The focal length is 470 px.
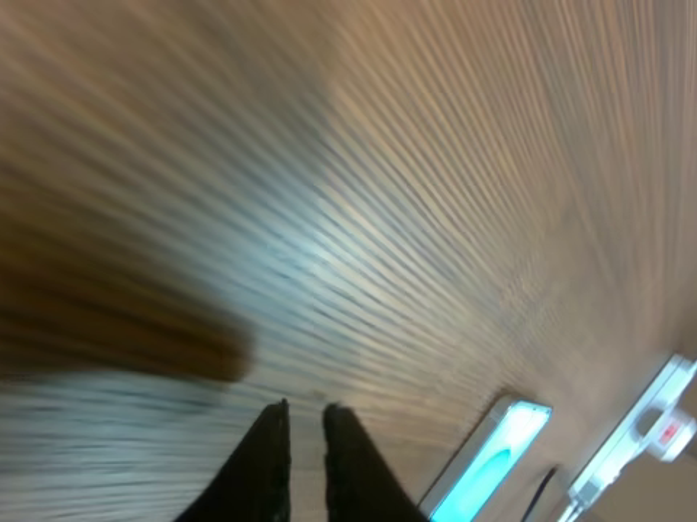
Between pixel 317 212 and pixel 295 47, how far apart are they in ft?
0.099

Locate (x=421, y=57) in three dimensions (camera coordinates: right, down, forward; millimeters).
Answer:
(14, -38, 89)

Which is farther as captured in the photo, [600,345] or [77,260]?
[600,345]

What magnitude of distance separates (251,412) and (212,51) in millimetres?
76

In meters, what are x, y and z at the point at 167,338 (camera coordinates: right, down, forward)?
(-0.032, 0.014, 0.080)

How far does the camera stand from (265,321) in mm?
95

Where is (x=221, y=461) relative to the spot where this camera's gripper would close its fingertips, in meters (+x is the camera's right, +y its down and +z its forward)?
(-0.022, 0.013, 0.012)

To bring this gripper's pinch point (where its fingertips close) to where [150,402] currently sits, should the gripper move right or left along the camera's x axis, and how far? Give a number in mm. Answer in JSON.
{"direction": "left", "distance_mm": 29}

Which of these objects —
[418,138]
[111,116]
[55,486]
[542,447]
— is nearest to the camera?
[111,116]

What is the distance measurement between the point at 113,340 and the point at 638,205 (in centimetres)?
22.1

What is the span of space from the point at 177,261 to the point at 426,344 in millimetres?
91

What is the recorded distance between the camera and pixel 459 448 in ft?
0.712

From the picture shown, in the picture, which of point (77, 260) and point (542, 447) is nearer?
point (77, 260)

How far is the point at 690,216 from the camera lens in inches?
11.42

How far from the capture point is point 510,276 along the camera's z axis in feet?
0.532

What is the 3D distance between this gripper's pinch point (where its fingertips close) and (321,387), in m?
0.025

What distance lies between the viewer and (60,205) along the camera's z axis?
5.9 cm

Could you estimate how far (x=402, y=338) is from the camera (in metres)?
0.135

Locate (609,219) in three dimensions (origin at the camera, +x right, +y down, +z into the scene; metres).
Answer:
(0.106, -0.017, 0.200)

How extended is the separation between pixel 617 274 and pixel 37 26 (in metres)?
0.263

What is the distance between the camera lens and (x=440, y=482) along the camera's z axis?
0.219 m

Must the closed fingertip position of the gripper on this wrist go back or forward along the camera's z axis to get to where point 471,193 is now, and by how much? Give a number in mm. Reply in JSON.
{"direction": "forward", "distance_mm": 28}

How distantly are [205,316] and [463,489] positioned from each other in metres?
0.192

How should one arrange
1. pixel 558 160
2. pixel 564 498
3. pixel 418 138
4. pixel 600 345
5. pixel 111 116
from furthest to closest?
pixel 564 498
pixel 600 345
pixel 558 160
pixel 418 138
pixel 111 116

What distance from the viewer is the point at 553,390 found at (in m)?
0.280

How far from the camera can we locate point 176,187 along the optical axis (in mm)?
69

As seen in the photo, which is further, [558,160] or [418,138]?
[558,160]
